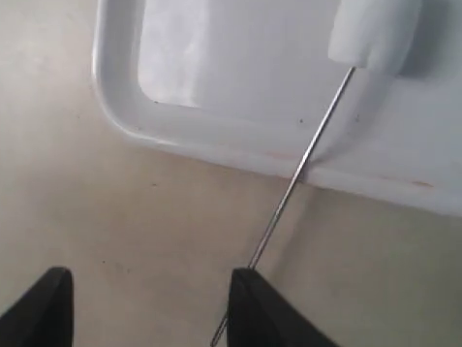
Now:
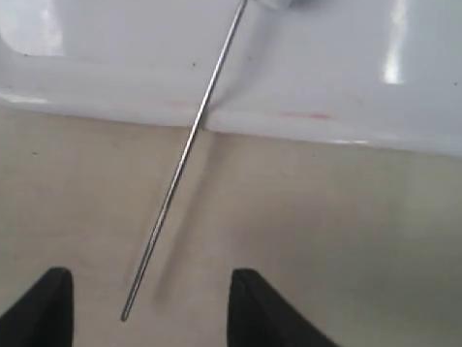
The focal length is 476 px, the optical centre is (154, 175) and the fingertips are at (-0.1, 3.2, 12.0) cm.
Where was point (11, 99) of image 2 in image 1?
[140, 138]
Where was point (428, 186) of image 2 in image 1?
out of view
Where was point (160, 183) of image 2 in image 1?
[258, 227]
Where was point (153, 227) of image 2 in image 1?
[248, 264]
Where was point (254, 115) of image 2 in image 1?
[353, 175]
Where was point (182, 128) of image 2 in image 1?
[283, 179]
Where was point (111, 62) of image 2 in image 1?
[228, 114]
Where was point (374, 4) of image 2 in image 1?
out of view
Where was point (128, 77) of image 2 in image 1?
[240, 128]
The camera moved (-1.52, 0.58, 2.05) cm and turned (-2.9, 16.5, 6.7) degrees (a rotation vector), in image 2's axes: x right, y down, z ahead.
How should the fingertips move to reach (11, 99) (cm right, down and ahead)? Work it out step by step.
Match in image 1: (140, 138)
Lens distortion: small
Corrected for the turn = (140, 138) rotated by (2.9, -16.5, -6.7) degrees = (-9, 121)
Shift in y = 121 - 99 = 22 px
Pixels from centre = 121 - 175 = -54 px
Depth = (focal length * move down - pixels from centre * move ahead) / shift = (476 * 0.58 - (-54) * 2.05) / 22 = (276.08 - (-110.7)) / 22 = 386.78 / 22 = 17.6 cm
Right of the camera = (x - centre x) * depth / focal length = (11 - 154) * 17.6 / 476 = -5.3 cm
Down from the camera = (y - centre y) * depth / focal length = (99 - 175) * 17.6 / 476 = -2.8 cm
From the fingertips = (right, down, depth) - fingertips = (-5.3, -2.8, 17.6) - (-0.1, 3.2, 12.0) = (-5.2, -6.0, 5.6) cm
Between the fingers? no
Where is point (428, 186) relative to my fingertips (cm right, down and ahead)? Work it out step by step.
Match in image 1: out of view, so can't triangulate
Depth by eye: about 15.8 cm
Right of the camera = (x - centre x) * depth / focal length = (428 - 154) * 15.8 / 476 = 9.1 cm
Down from the camera = (y - centre y) * depth / focal length = (186 - 175) * 15.8 / 476 = 0.4 cm
From the fingertips = (right, down, depth) - fingertips = (9.1, 0.4, 15.8) - (-0.1, 3.2, 12.0) = (9.2, -2.8, 3.8) cm
Between the fingers? no
